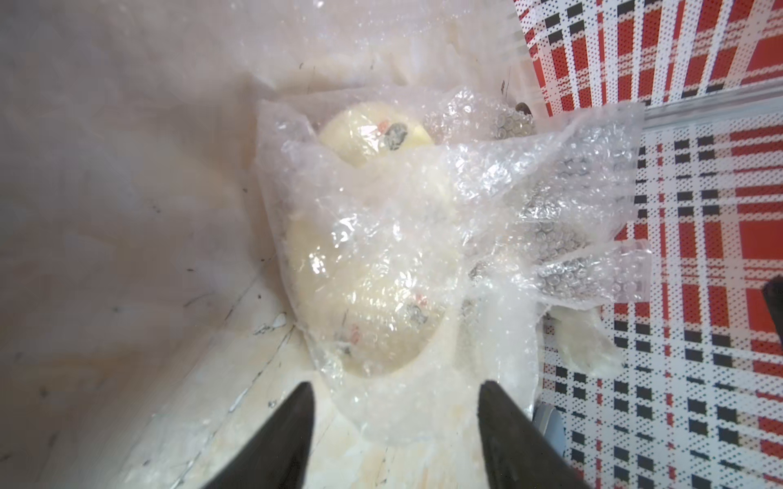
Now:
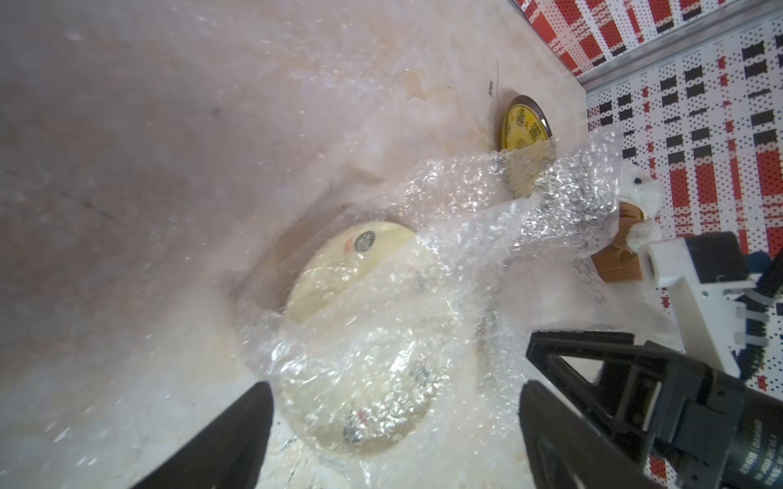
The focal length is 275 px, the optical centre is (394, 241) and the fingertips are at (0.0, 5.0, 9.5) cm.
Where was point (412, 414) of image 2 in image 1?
[399, 353]
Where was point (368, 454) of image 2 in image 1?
[354, 372]
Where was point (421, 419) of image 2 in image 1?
[405, 365]
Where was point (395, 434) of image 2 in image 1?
[380, 365]
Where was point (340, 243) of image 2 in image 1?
[375, 116]
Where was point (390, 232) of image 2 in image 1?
[420, 139]
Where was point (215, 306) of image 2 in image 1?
[223, 100]
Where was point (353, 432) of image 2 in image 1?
[344, 341]
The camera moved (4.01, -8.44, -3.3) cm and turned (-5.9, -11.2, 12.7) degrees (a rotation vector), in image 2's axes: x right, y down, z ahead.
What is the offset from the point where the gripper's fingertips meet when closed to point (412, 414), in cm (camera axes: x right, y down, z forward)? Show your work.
In image 1: (399, 353)
Lens distortion: small
With the camera's turn undone = (399, 353) rotated by (5.9, 11.2, -12.7) degrees = (474, 315)
Disparity in y = 315 - 414 = -99 px
Pixels from centre = 315 - 241 = 74 px
Depth = (focal length * move down - pixels from centre * move ahead) / disparity = (275 * (-8.44) - 74 * (-3.3)) / (-99) = (-2321 - (-244.2)) / (-99) = -2076.8 / (-99) = 21.0 cm
Right of the camera ≈ 1.4 cm
Down from the camera ≈ 12.4 cm
Offset = (right, down, depth) - fingertips = (1.4, 12.4, 21.0) - (0.0, 5.0, 9.5) = (1.4, 7.4, 11.5) cm
Would closing now pinch that exact spot? no
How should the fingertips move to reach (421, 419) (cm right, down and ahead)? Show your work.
In image 1: (405, 365)
Lens distortion: small
With the camera's turn undone = (405, 365) rotated by (5.9, 11.2, -12.7) degrees = (482, 325)
Disparity in y = 325 - 419 = -94 px
Pixels from centre = 325 - 241 = 84 px
Depth = (focal length * move down - pixels from centre * move ahead) / disparity = (275 * (-8.44) - 84 * (-3.3)) / (-94) = (-2321 - (-277.2)) / (-94) = -2043.8 / (-94) = 21.7 cm
Right of the camera ≈ 2.1 cm
Down from the camera ≈ 13.2 cm
Offset = (right, down, depth) - fingertips = (2.1, 13.2, 21.7) - (0.0, 5.0, 9.5) = (2.1, 8.2, 12.2) cm
Would closing now pinch that exact spot? no
